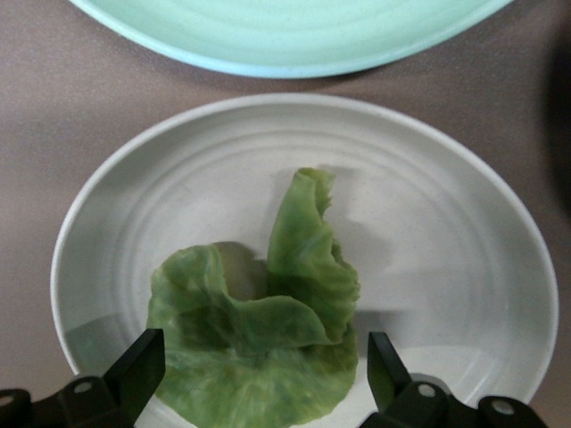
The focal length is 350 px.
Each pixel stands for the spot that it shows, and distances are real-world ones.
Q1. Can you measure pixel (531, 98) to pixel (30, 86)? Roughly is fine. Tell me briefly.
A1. Around 185 mm.

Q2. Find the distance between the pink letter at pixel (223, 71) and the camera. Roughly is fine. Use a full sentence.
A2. This image doesn't seem to have a pink letter in it.

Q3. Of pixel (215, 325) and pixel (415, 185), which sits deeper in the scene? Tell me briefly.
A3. Pixel (215, 325) is further away.

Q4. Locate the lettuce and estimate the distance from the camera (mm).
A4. (259, 348), 146 mm

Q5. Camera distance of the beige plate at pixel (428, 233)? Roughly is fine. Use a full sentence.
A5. The camera is 130 mm from the beige plate at pixel (428, 233).

